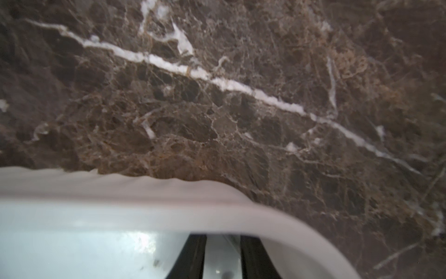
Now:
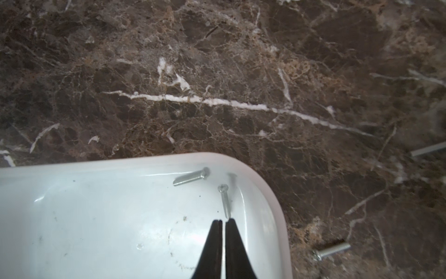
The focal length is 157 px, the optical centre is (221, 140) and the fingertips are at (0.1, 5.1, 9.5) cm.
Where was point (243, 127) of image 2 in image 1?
[266, 133]
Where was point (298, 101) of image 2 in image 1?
[345, 111]
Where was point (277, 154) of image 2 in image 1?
[306, 181]
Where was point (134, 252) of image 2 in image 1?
out of view
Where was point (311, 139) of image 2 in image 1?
[351, 166]
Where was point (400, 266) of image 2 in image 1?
out of view
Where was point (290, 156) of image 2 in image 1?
[322, 185]
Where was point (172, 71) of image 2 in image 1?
[168, 17]
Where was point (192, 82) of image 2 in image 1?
[199, 45]
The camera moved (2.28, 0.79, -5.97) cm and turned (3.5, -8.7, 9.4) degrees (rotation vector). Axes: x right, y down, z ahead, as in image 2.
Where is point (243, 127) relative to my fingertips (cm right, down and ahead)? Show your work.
Match in image 1: (266, 133)
Lens distortion: small
With the camera's turn undone = (266, 133) rotated by (-3.5, 8.7, -9.4) degrees = (292, 133)
Disparity in x = 292 − 243 = 49 px
Pixels from centre = 292 − 221 = 71 px
Depth = (focal length × move right − pixels from centre × move ahead) ÷ disparity = (157 × 2.28 − 71 × (-5.97)) ÷ 49 = (357.96 − (-423.87)) ÷ 49 = 781.83 ÷ 49 = 16.0 cm
Right of the camera = (x − centre x) × depth ÷ focal length = (243 − 221) × 16.0 ÷ 157 = 2.2 cm
Down from the camera = (y − centre y) × depth ÷ focal length = (127 − 140) × 16.0 ÷ 157 = -1.3 cm
Offset = (right, down, depth) − fingertips = (2.2, -1.3, 16.0) − (0.1, 5.1, 9.5) = (2.1, -6.4, 6.5) cm
Between the fingers? no
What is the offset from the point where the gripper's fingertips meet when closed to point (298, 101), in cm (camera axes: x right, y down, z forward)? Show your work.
Match in image 1: (345, 111)
Lens distortion: small
With the camera's turn undone = (345, 111) rotated by (-3.5, 8.7, -9.4) degrees = (380, 93)
Disparity in x = 380 − 298 = 82 px
Pixels from centre = 380 − 221 = 159 px
Depth = (focal length × move right − pixels from centre × move ahead) ÷ disparity = (157 × 2.28 − 159 × (-5.97)) ÷ 82 = (357.96 − (-949.23)) ÷ 82 = 1307.19 ÷ 82 = 15.9 cm
Right of the camera ≈ 7.9 cm
Down from the camera ≈ -3.7 cm
Offset = (right, down, depth) − fingertips = (7.9, -3.7, 15.9) − (0.1, 5.1, 9.5) = (7.8, -8.8, 6.4) cm
Between the fingers? no
